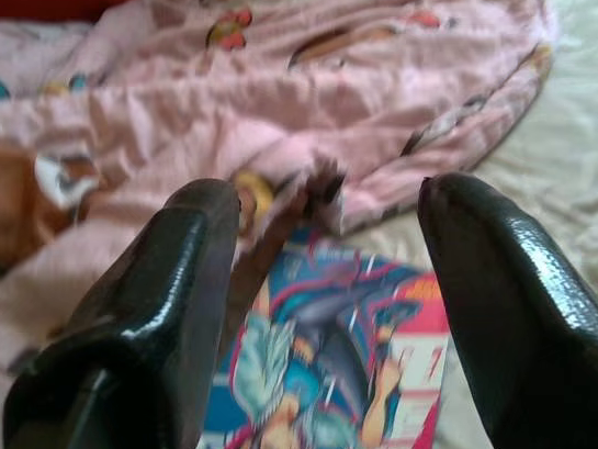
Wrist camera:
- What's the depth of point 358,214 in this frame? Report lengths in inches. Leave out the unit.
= 15.8
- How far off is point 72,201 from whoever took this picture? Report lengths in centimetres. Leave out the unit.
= 32.8
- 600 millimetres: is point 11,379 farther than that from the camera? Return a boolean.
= False
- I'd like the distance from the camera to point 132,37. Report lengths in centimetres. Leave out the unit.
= 63.9
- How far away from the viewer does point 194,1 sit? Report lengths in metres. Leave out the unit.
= 0.750
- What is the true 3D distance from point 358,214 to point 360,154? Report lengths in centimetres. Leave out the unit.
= 7.2
